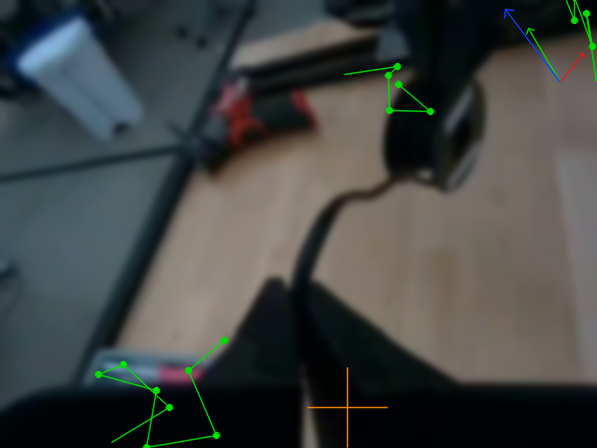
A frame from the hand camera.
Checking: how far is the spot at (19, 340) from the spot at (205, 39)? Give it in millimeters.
2310

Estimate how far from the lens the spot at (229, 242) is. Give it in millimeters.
521

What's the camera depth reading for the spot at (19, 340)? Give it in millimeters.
1801

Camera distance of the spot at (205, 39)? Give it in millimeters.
2909

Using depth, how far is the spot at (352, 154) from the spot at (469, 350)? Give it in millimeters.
277

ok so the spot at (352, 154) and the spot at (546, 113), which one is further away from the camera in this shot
spot at (352, 154)

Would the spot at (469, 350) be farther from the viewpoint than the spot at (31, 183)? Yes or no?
No.

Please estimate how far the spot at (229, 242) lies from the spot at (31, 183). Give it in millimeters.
2834

